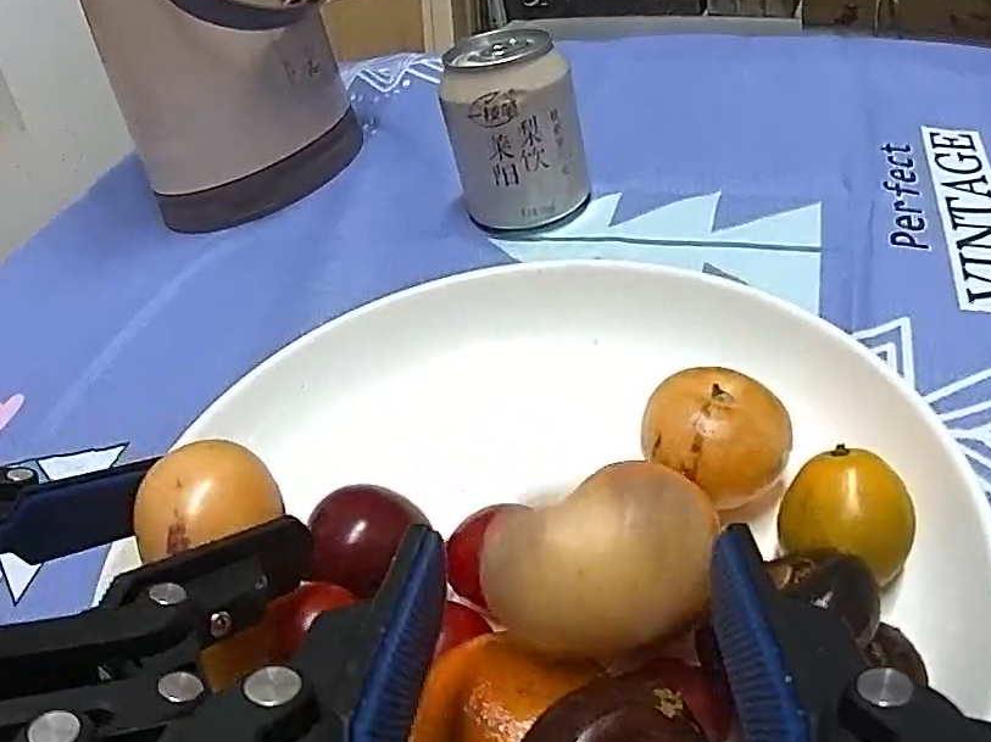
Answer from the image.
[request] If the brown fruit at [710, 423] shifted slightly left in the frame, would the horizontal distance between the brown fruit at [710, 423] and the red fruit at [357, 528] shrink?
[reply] yes
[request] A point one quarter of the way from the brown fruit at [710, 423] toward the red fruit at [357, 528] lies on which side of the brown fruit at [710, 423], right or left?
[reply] left
